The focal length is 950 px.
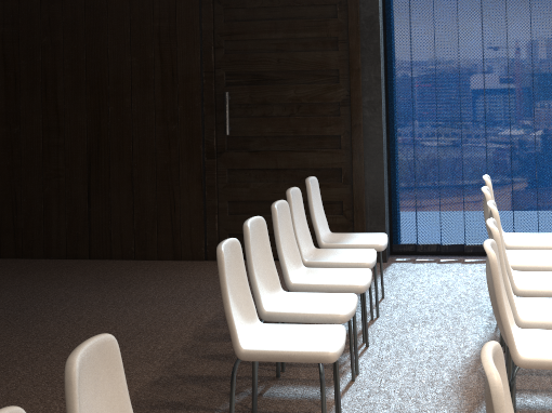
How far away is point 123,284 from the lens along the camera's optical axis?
7.74m

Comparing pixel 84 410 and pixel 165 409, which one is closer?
pixel 84 410

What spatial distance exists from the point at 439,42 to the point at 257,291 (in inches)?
156

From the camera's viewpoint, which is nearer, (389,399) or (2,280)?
(389,399)

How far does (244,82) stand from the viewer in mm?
8300

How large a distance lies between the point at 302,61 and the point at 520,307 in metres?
3.83

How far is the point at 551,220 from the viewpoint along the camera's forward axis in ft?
26.7

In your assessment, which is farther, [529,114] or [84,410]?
[529,114]

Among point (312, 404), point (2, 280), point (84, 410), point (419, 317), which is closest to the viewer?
point (84, 410)

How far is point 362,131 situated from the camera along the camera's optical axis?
810cm

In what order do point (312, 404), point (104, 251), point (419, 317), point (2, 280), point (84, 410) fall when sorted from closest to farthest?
1. point (84, 410)
2. point (312, 404)
3. point (419, 317)
4. point (2, 280)
5. point (104, 251)

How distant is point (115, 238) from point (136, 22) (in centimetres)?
194

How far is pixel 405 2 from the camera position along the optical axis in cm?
810

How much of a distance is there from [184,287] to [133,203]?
1.33 m

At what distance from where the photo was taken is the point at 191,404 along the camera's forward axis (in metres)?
5.05

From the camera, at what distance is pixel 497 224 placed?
5192 millimetres

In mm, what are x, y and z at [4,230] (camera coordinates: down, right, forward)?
(205, -2466, 8889)

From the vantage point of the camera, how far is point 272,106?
8.27 m

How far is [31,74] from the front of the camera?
28.3 ft

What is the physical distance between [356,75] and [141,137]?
78.9 inches

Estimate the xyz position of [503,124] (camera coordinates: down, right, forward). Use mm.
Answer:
(-689, 1946, 8084)

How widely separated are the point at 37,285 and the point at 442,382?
3.77 meters

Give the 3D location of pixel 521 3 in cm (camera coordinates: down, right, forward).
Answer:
(-171, 209, 789)
